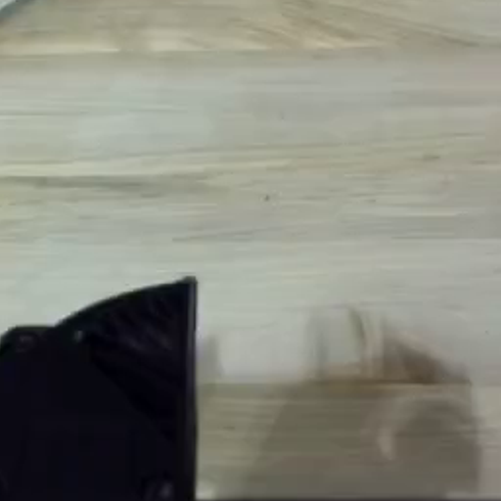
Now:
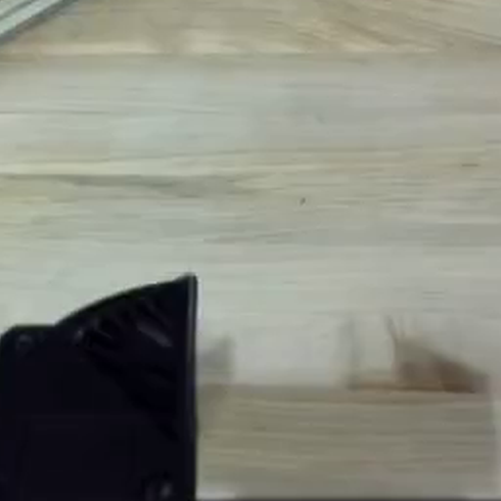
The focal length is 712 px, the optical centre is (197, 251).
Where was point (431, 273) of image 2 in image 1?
[396, 266]
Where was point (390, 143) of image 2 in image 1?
[352, 138]
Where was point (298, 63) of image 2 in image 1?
[259, 60]
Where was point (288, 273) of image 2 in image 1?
[255, 270]
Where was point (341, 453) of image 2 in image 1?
[312, 448]
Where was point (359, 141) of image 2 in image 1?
[321, 137]
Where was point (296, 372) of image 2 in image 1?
[265, 370]
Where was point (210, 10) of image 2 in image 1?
[169, 8]
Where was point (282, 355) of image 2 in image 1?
[251, 353]
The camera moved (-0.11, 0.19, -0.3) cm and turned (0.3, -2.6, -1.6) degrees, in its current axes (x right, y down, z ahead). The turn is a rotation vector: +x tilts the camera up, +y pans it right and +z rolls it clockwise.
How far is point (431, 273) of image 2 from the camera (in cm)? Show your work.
In image 1: (396, 266)
Lens distortion: small
With the camera's turn undone = (396, 266) rotated by (-0.3, 2.6, 1.6) degrees = (431, 276)
Disparity in y = 276 − 273 = 3 px, too small to triangulate
Depth by eye ≈ 44.7 cm
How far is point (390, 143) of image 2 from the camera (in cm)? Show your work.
In image 1: (352, 138)
Lens distortion: small
With the camera's turn undone = (352, 138) rotated by (-0.3, 2.6, 1.6) degrees = (389, 145)
Disparity in y = 145 − 143 = 2 px, too small to triangulate
Depth by eye ≈ 47.5 cm
